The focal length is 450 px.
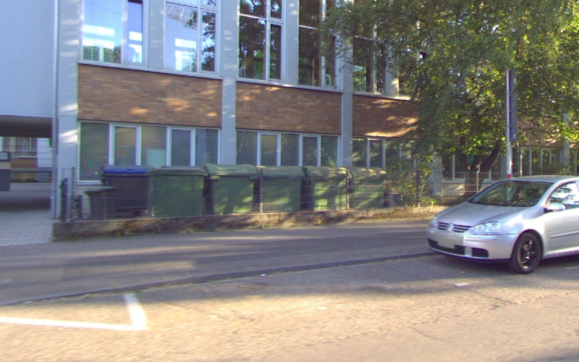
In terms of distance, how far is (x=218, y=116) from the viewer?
14971 millimetres

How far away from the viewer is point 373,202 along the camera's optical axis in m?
13.1

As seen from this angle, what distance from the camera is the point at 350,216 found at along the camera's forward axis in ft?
40.6

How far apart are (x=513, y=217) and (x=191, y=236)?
6236 millimetres

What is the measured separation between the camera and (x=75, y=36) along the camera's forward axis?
1345cm

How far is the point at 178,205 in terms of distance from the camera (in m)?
10.7

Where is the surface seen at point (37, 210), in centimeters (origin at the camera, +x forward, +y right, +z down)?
(1487, -774, 86)

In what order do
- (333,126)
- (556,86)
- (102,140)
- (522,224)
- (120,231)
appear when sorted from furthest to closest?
(333,126), (102,140), (556,86), (120,231), (522,224)

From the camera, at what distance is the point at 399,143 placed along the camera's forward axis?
1833 centimetres

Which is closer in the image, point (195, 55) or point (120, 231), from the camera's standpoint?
point (120, 231)

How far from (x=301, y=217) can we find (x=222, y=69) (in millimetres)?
6007

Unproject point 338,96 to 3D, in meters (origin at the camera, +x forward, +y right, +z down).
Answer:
(16.91, 1.87, -3.09)

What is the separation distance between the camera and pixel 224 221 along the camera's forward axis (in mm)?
10902

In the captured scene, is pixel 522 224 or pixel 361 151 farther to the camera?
pixel 361 151

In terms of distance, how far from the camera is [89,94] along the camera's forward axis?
13.4 meters

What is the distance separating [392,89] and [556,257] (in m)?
11.5

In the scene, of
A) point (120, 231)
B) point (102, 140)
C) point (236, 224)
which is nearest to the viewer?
point (120, 231)

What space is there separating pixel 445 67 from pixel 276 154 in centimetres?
668

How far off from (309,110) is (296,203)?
532 centimetres

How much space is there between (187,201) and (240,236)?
1.86 m

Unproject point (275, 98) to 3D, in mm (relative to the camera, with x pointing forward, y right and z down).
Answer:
(15834, -475, -2785)

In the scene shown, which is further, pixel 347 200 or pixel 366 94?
pixel 366 94

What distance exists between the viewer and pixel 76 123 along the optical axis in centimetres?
1349
